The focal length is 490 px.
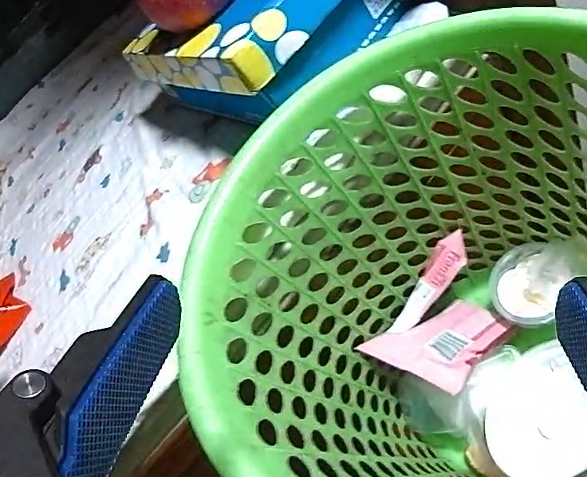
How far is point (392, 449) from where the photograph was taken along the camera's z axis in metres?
0.292

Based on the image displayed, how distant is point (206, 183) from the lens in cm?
37.2

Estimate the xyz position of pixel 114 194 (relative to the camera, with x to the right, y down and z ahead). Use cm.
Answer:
(-17.8, -3.8, 46.4)

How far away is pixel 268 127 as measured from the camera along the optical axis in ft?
0.891

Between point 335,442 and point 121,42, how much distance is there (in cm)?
73.1

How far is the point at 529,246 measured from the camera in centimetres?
35.7

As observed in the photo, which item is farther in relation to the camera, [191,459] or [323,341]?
[191,459]

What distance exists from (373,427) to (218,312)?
0.141 m

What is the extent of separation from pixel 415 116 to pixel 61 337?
0.333m

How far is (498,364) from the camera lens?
0.326m

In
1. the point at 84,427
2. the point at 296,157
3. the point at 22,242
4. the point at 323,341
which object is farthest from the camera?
the point at 22,242

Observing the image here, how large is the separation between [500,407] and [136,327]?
279 millimetres

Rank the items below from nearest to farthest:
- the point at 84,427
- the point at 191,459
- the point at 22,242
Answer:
1. the point at 84,427
2. the point at 191,459
3. the point at 22,242

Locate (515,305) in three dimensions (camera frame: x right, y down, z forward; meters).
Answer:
(0.164, 0.056, 0.342)

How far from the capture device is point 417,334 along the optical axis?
33.6cm

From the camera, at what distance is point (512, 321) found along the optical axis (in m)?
0.337

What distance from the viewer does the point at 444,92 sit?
0.898 ft

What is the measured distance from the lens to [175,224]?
1.200ft

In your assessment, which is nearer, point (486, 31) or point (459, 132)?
point (486, 31)

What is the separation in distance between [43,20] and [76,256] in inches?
23.58

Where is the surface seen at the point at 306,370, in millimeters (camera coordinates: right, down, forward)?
(6, 77, 278)

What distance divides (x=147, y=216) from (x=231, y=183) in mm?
167

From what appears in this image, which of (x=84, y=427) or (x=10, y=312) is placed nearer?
(x=84, y=427)
